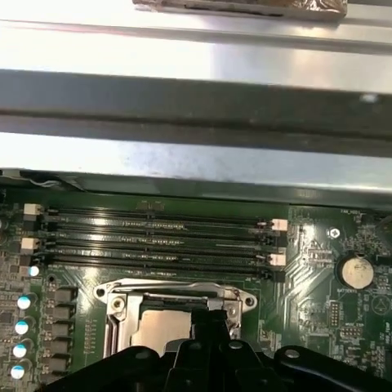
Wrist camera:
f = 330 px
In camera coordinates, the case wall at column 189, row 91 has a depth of 0.059 metres.
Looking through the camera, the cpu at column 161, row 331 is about 0.194 metres away.
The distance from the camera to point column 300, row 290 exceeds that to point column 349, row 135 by 0.146 metres.
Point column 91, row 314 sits 0.200 metres from the camera.
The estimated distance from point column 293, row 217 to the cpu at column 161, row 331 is 0.109 metres.
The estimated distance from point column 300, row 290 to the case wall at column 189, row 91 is 0.180 metres.
